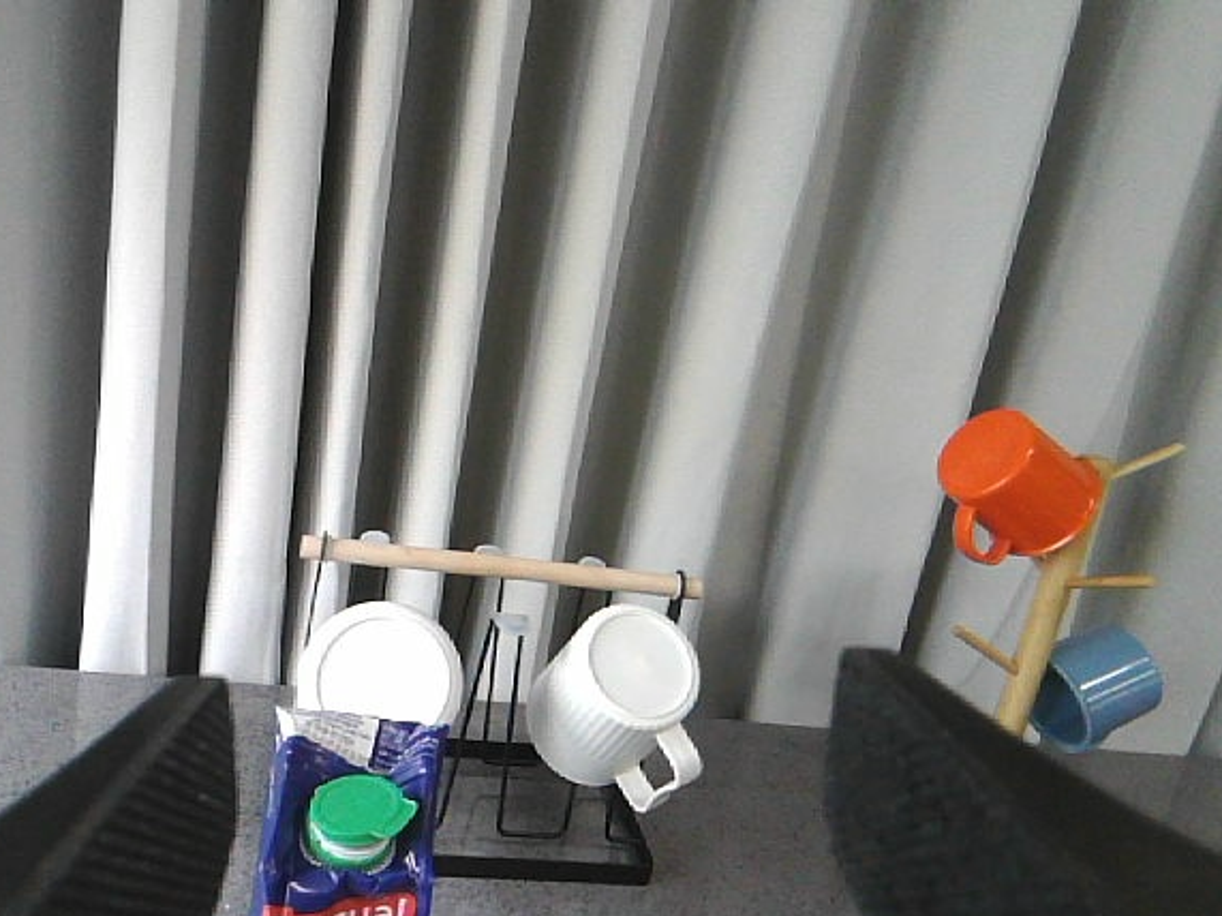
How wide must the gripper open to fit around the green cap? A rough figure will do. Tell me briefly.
Looks like 0.03 m.
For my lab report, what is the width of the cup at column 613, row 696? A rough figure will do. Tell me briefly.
I'd estimate 0.10 m.
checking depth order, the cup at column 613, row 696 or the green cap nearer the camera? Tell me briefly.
The green cap is closer to the camera.
